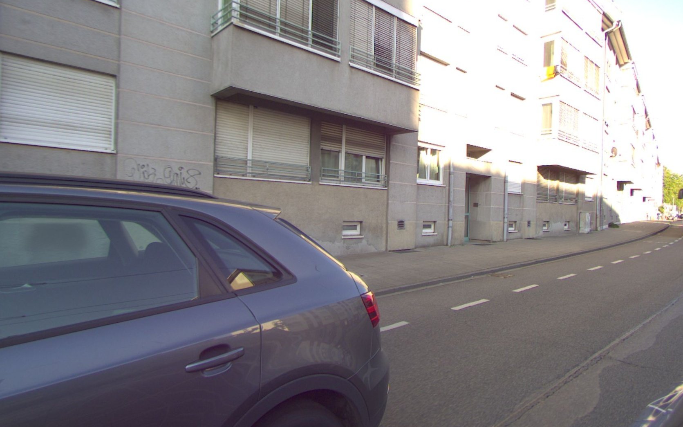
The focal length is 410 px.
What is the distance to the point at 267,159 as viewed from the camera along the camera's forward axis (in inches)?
358

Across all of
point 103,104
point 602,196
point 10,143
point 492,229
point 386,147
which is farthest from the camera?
point 602,196

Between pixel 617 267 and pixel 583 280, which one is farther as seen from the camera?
pixel 617 267

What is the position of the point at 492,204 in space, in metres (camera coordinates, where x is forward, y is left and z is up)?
(15.83, -5.86, 0.33)

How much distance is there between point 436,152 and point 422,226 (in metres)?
2.70

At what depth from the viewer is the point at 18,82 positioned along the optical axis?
6174 millimetres

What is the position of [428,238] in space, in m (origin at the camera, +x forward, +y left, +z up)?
(13.25, -2.85, -0.78)

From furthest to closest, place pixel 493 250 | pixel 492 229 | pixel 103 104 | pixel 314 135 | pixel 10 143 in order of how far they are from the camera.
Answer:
pixel 492 229
pixel 493 250
pixel 314 135
pixel 103 104
pixel 10 143

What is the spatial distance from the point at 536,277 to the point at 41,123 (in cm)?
951

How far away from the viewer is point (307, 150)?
32.8 feet

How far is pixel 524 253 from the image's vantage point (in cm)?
1198

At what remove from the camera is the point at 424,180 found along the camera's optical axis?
13.2 meters

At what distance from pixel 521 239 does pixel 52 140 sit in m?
15.7

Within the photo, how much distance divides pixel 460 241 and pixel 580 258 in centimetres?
371

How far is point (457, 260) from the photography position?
33.8ft

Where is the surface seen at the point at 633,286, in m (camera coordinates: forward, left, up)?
(7.63, -5.41, -1.30)

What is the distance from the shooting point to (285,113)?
949 cm

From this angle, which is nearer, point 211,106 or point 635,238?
point 211,106

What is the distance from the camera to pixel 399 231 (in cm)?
1214

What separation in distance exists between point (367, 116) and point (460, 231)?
6393mm

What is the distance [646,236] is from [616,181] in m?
10.4

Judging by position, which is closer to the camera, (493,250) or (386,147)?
(386,147)

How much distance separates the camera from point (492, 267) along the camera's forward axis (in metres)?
9.59
